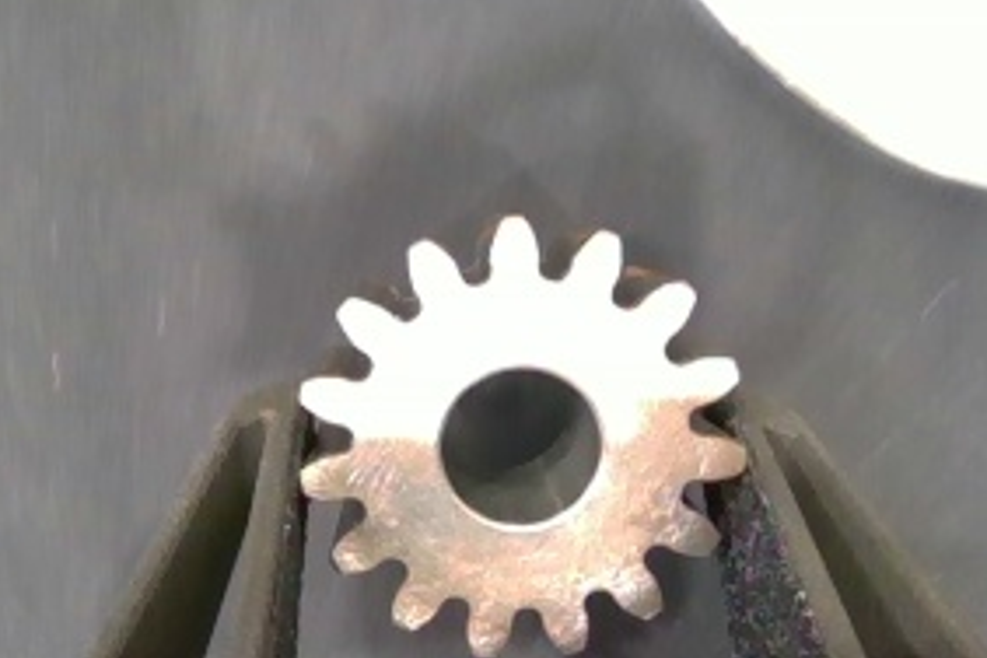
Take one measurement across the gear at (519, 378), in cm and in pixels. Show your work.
Real size ≈ 4.1 cm
Opposite edges: (512, 218), (529, 606)
Size in the image = √((529 − 512)² + (606 − 218)²) = 388 px
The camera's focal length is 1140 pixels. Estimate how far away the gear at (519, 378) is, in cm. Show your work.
Depth = focal length × real size ÷ size in the image = 1140 × 4.1 ÷ 388 = 12.0 cm
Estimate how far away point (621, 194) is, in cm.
14.6
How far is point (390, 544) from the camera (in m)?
0.120
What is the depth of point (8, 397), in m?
0.150
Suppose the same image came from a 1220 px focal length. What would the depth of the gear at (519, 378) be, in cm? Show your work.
Depth = focal length × real size ÷ size in the image = 1220 × 4.1 ÷ 388 = 12.9 cm
